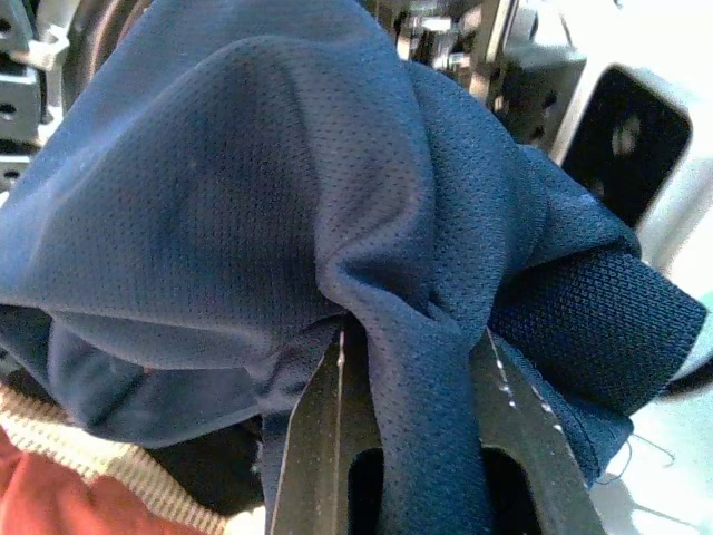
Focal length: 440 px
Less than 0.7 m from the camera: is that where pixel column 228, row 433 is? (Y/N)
Y
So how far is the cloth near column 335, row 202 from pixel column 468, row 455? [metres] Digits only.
0.049
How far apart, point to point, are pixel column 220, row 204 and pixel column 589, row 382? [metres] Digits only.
0.094
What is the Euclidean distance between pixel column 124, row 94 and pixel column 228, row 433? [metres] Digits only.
0.248
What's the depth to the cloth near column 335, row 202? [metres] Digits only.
0.082
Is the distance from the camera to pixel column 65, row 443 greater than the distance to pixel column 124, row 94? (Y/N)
Y
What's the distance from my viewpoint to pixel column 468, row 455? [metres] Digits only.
0.068
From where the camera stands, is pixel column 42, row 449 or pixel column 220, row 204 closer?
pixel column 220, row 204
